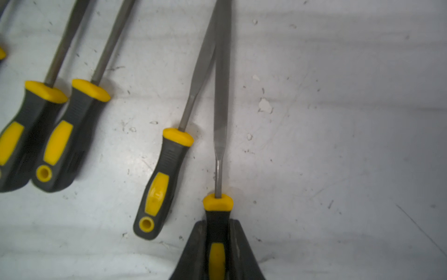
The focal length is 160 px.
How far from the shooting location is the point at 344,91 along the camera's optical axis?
89mm

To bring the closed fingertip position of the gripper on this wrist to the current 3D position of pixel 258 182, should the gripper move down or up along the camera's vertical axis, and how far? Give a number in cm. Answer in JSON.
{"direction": "up", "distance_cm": 2.7}

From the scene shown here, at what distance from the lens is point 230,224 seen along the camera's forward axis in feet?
0.288

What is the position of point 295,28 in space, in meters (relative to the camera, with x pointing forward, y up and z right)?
(0.086, 0.057, 0.043)

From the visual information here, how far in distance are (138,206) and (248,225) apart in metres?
0.070

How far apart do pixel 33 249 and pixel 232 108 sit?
15.6 cm

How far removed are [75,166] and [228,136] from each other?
89mm

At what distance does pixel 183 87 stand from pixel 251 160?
2.23 inches

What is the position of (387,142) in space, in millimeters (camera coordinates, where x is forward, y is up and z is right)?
(91, -1, 98)

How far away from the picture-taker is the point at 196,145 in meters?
0.094

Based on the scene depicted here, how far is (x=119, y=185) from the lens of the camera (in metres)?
0.097

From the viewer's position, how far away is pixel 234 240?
0.254 feet

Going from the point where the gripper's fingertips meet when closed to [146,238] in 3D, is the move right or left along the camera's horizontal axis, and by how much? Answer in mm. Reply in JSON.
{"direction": "left", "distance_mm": 40}

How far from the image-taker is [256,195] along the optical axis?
0.313 feet

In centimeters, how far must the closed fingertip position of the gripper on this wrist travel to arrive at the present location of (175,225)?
2.7

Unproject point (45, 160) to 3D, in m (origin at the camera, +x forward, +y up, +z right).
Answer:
(0.081, -0.010, -0.090)

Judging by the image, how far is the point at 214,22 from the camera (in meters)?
0.086

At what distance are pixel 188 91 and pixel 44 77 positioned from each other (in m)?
0.087

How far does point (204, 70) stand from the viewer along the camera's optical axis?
3.49 inches

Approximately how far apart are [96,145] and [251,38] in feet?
0.357

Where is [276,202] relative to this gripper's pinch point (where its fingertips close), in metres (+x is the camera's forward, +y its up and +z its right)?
(0.000, 0.016, 0.035)

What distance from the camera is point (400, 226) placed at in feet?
0.311
